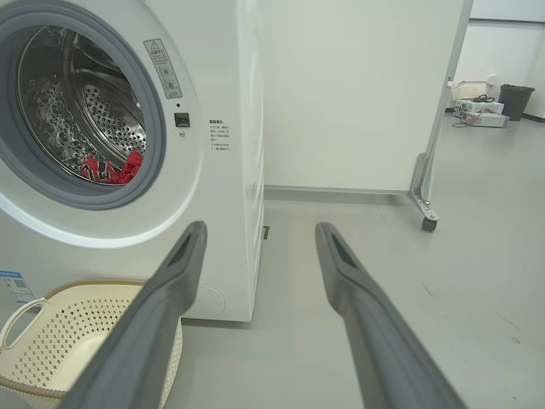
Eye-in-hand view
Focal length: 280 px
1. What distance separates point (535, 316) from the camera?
about 66.4 centimeters
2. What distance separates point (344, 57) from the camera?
about 94.4 centimeters
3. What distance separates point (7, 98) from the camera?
about 44.8 centimeters
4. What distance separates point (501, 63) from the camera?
about 301.9 centimeters
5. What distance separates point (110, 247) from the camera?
about 50.2 centimeters
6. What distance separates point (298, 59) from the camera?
about 95.4 centimeters
